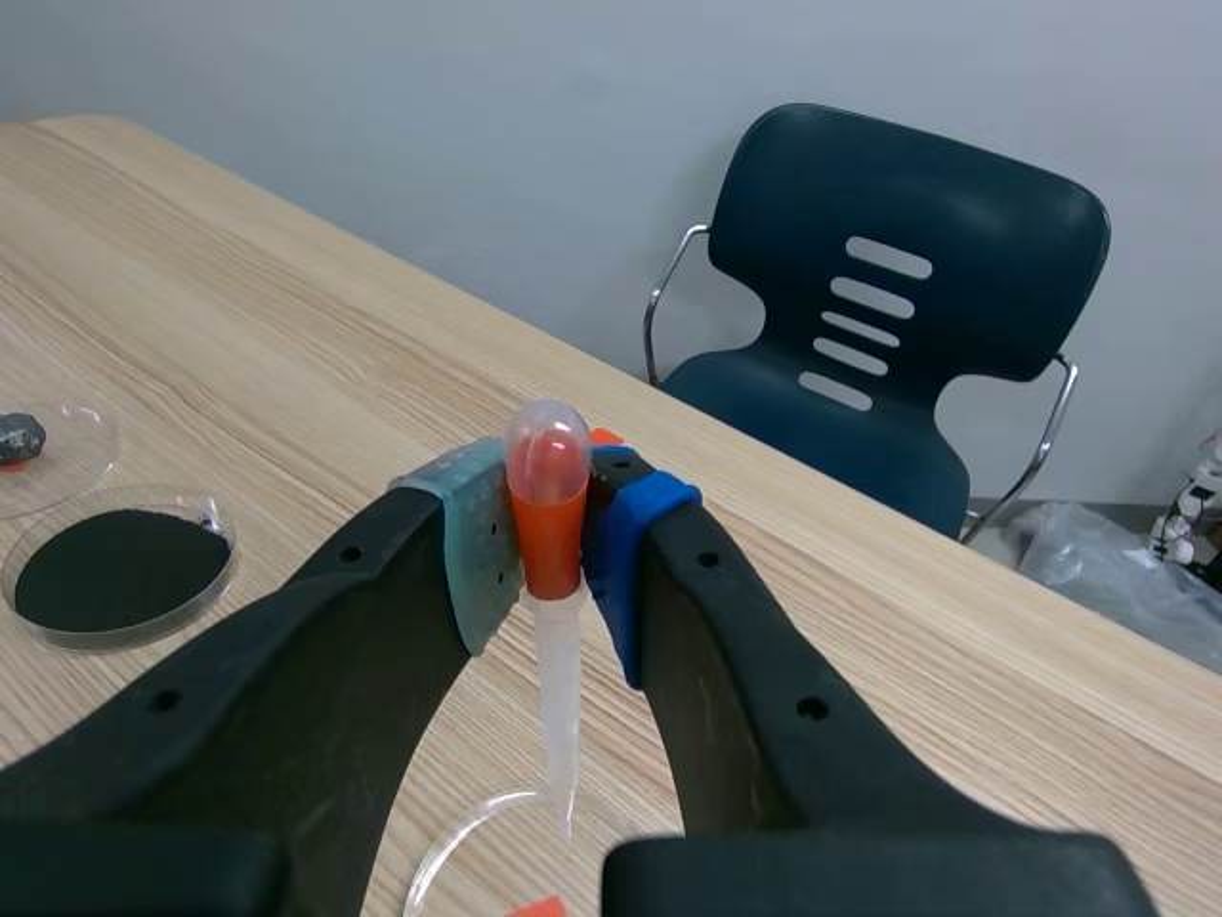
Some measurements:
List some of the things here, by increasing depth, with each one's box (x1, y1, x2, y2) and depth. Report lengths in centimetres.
1. petri dish: [403, 787, 682, 917]; 26.3 cm
2. black powder: [13, 510, 231, 632]; 32.1 cm
3. petri dish: [0, 485, 237, 651]; 32.3 cm
4. dark gray rock: [0, 413, 46, 466]; 36.6 cm
5. petri dish: [0, 401, 118, 520]; 38.4 cm
6. dark blue chair: [645, 105, 1109, 541]; 91.7 cm
7. clear plastic bag: [1008, 502, 1222, 674]; 135.2 cm

